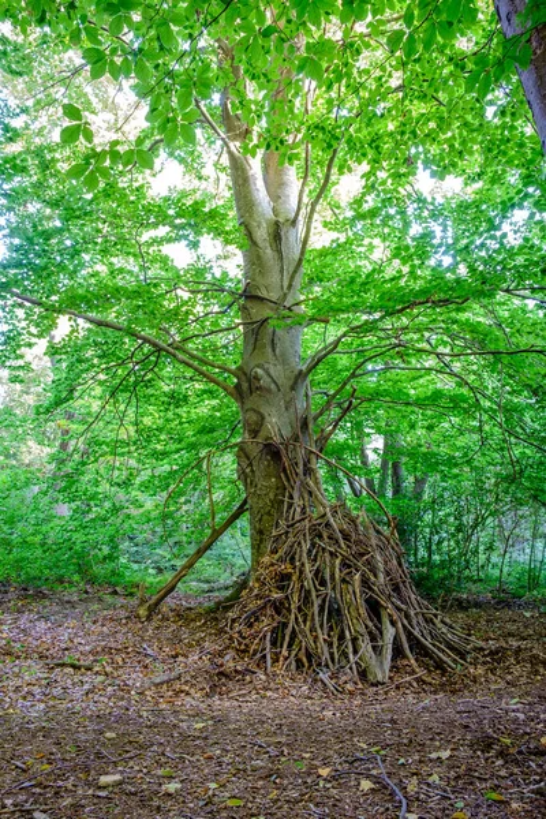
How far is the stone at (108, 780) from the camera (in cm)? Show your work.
Edge pixels: (97, 782), (122, 779)
Physical size ≈ 10.4 cm
Apparent size = √((122 - 97)² + (782 - 779)²) = 25 px
Focal length ≈ 550 px
Depth = focal length × physical size / apparent size = 550 × 10.4 / 25 = 228.8 cm
